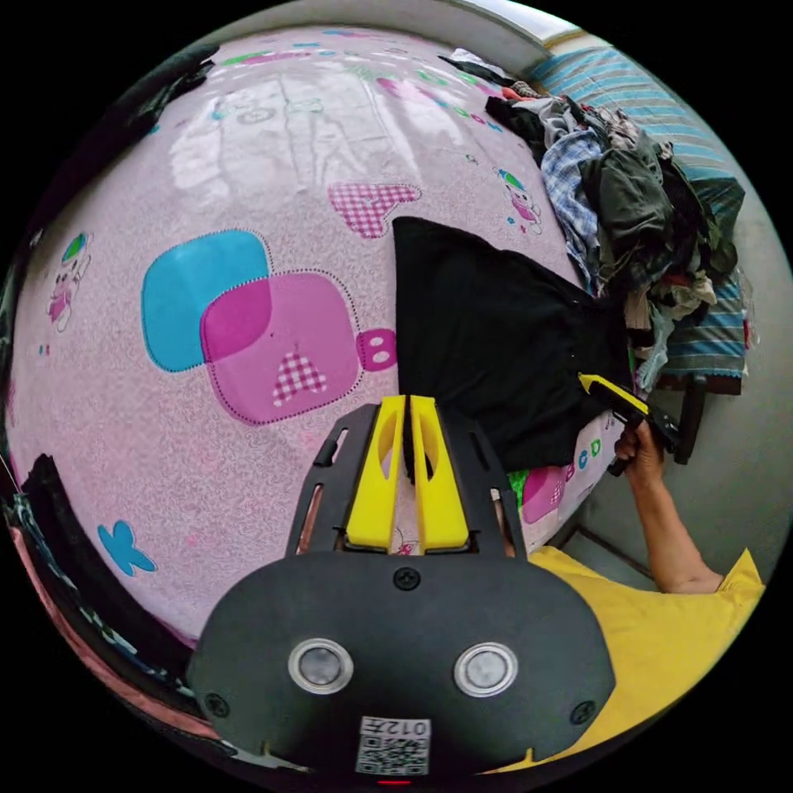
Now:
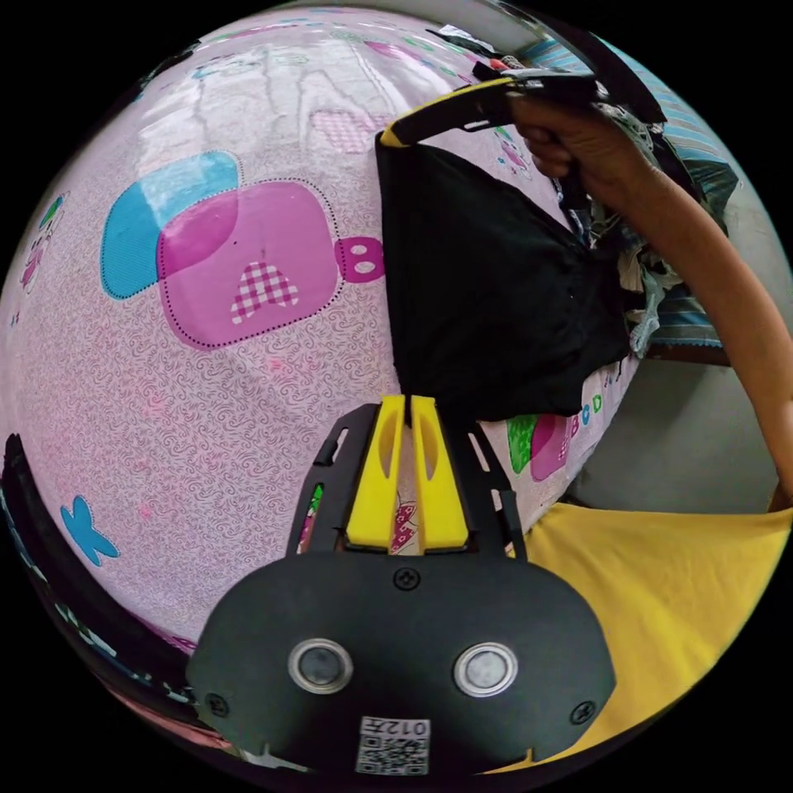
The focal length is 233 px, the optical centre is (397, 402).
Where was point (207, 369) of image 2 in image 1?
[254, 440]
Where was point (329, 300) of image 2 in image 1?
[351, 387]
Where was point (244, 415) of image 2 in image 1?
[283, 475]
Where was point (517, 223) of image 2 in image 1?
[521, 293]
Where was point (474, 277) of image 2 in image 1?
[475, 358]
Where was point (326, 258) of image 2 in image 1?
[349, 351]
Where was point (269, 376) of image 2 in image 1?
[304, 447]
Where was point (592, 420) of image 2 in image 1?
[590, 464]
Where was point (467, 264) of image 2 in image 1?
[469, 347]
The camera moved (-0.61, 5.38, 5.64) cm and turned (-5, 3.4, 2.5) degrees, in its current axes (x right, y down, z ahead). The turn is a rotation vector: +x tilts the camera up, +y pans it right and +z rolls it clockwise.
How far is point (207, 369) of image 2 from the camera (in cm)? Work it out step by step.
Same point in image 1: (254, 440)
Lens distortion: too large to triangulate
Depth by eye ≈ 15.0 cm
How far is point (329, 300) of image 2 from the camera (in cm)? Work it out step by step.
Same point in image 1: (351, 387)
Lens distortion: too large to triangulate
Depth by eye ≈ 18.6 cm
